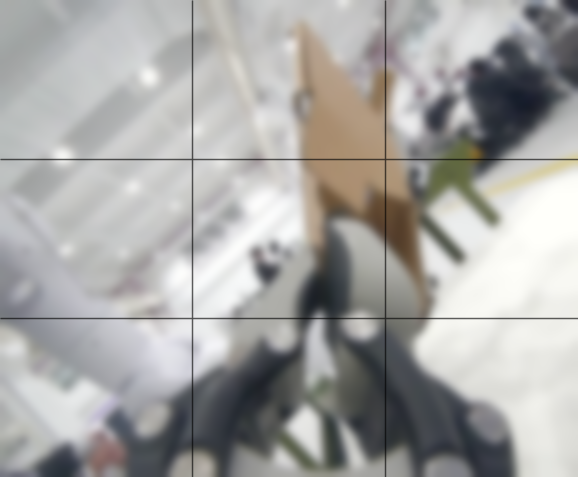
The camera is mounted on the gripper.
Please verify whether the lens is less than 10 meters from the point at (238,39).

yes

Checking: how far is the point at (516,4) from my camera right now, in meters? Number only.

4.46

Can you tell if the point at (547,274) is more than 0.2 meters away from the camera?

yes

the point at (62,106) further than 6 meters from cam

no

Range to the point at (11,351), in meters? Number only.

4.55

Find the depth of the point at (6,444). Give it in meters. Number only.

4.36

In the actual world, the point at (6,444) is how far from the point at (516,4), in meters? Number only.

8.99

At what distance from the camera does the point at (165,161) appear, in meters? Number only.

5.93

